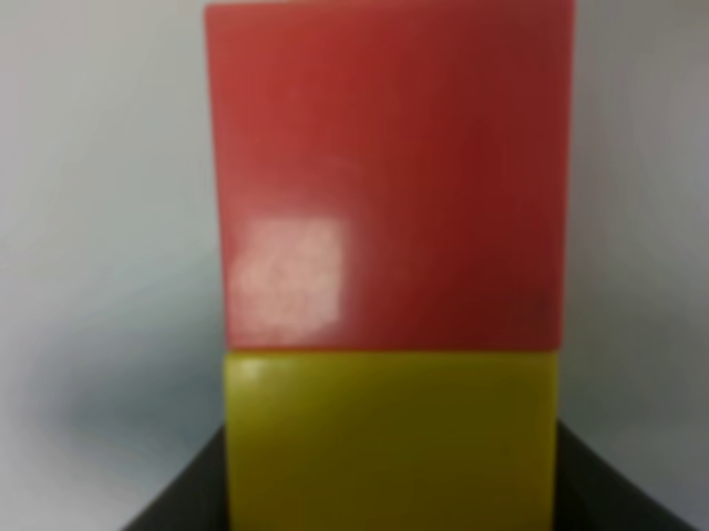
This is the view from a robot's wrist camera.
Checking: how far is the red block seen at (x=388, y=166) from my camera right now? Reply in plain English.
8.7 cm, roughly.
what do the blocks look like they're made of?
They look like smooth, glossy plastic.
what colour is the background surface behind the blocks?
Pale grey
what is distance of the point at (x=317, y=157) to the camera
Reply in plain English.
8.8 cm from the camera.
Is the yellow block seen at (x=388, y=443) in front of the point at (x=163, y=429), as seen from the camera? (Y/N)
Y
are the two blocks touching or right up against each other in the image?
Yes, they are
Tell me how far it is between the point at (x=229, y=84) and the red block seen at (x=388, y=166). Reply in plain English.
My estimate is 2.3 cm.
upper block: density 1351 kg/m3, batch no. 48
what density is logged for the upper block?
1351 kg/m3
